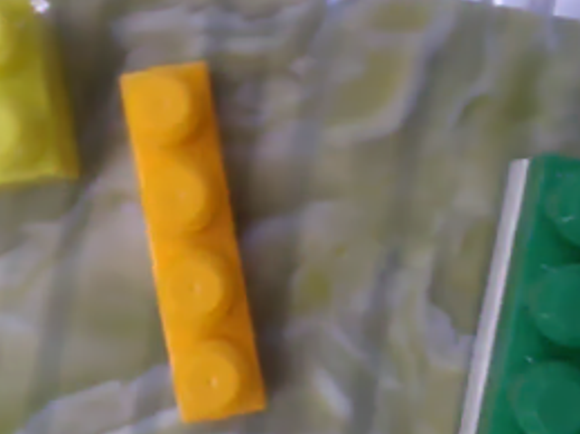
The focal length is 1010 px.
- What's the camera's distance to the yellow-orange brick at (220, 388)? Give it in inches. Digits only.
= 13.6
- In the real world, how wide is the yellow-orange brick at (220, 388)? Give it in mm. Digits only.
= 29
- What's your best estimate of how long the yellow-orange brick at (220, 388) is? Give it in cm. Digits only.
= 12.3
